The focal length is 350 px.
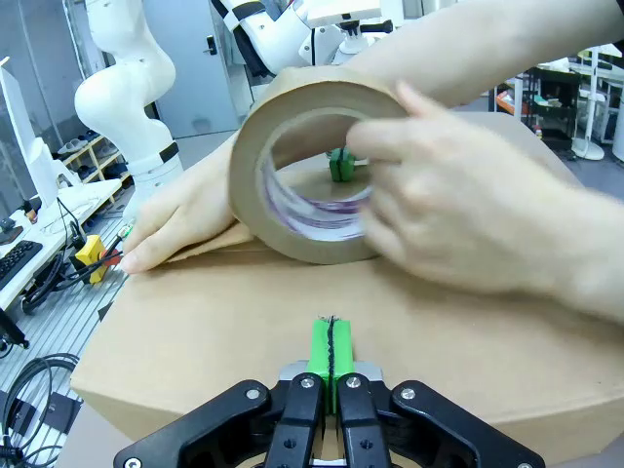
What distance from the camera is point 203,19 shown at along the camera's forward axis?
301.9 cm

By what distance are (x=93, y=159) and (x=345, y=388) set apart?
3.319 metres

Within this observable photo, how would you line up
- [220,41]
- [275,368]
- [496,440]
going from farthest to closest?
[220,41]
[275,368]
[496,440]

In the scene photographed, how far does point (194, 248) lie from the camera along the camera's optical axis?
0.780 ft

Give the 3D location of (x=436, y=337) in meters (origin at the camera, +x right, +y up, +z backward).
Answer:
(0.059, -0.046, -0.158)

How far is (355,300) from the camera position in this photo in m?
0.188

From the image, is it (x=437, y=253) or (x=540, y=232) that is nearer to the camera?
(x=540, y=232)

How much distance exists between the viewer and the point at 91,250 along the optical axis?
645 mm

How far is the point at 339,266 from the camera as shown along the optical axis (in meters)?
0.214

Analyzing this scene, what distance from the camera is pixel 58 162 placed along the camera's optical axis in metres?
0.871

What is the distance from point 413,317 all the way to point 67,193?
3.804 ft

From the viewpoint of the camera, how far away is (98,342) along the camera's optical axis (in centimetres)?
19.1

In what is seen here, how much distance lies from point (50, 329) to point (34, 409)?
21.1 cm

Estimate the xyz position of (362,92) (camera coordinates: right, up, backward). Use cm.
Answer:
(2.4, 7.4, -16.3)

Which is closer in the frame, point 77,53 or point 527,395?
point 527,395

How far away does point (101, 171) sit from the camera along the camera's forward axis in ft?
9.303

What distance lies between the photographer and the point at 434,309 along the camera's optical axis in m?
0.172

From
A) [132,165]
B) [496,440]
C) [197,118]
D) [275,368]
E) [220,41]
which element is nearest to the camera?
[496,440]

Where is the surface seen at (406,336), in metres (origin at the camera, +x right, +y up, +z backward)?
(0.045, -0.045, -0.162)

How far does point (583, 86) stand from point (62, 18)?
4910mm

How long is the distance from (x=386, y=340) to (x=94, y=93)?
23.43 inches

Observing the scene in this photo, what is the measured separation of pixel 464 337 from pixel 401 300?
4.0cm

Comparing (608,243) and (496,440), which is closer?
(496,440)
